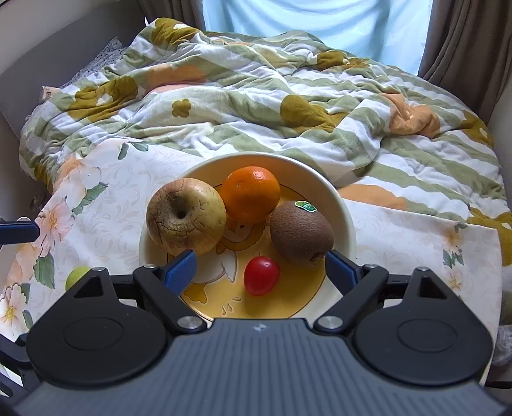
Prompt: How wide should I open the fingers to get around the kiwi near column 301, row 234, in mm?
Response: I'd estimate 52 mm.

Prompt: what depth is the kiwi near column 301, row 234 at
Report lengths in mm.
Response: Approximately 188 mm.

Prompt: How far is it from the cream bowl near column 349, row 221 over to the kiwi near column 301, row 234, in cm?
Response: Best guess: 4.8 cm.

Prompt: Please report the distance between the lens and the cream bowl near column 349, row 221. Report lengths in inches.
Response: Somewhere near 7.8 in.

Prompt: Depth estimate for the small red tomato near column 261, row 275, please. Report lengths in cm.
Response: The depth is 18.4 cm.

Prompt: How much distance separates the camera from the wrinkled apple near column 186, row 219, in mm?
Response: 182 mm from the camera.

